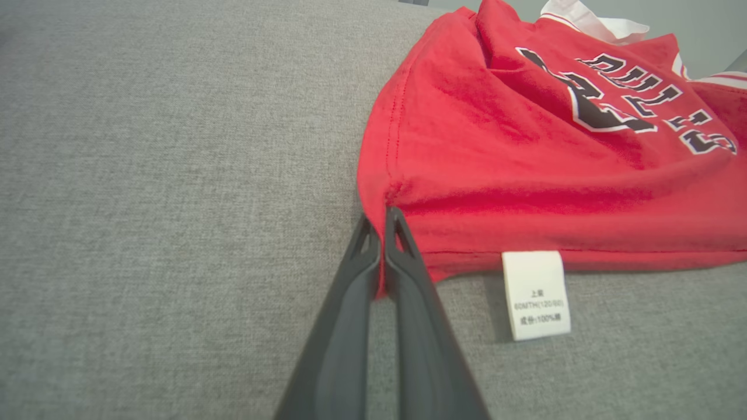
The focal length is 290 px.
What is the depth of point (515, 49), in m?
0.21
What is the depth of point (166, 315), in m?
0.09
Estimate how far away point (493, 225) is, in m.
0.13
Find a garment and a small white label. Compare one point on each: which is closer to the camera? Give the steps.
Garment: pixel (551, 143), depth ≈ 17.2 cm
Small white label: pixel (533, 269), depth ≈ 11.8 cm
Comparison: 11.8 < 17.2
Closer: small white label
